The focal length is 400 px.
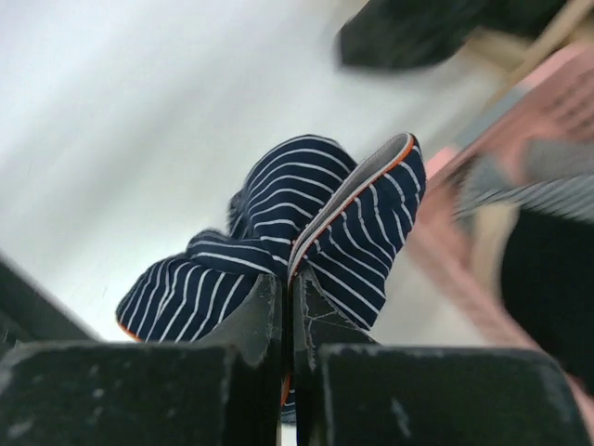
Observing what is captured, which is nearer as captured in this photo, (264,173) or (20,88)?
(264,173)

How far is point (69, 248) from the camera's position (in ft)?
1.202

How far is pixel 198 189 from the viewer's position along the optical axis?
0.376 metres

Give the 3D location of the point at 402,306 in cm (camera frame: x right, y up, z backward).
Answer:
(9.1, -7.2, -34.6)

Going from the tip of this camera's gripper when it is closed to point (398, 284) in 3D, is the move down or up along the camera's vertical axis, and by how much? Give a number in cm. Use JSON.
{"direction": "down", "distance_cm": 3.7}

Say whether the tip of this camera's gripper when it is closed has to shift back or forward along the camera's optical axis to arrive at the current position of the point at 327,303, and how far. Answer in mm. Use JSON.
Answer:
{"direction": "back", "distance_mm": 49}

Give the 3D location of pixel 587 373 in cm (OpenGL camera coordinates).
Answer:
(19.0, -9.8, -26.2)

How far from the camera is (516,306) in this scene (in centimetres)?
27.9

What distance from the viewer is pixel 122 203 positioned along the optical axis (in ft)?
1.232

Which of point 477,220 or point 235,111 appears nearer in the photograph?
point 477,220

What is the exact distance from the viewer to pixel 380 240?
0.156m

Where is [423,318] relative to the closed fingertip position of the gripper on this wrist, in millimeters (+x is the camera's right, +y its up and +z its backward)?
(111, -64, -194)

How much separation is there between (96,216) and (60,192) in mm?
45

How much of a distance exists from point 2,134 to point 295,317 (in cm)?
43.9

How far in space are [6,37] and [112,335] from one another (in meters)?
0.342

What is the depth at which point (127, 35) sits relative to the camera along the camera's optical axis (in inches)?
16.55

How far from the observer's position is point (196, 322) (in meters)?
0.138

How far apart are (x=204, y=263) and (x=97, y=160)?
29.8 centimetres

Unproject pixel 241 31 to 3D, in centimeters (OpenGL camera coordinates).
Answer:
(-5.8, 20.0, -41.8)

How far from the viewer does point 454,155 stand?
0.954 ft

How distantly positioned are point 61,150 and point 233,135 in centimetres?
17.0

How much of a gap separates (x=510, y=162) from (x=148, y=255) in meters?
0.344

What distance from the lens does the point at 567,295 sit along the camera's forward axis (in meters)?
0.272

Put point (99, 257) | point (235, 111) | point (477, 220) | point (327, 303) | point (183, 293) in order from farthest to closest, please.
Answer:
point (235, 111) > point (99, 257) > point (477, 220) > point (183, 293) > point (327, 303)

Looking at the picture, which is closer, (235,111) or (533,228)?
(533,228)

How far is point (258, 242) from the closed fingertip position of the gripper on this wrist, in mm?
17

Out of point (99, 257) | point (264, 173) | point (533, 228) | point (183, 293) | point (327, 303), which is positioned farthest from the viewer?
point (99, 257)
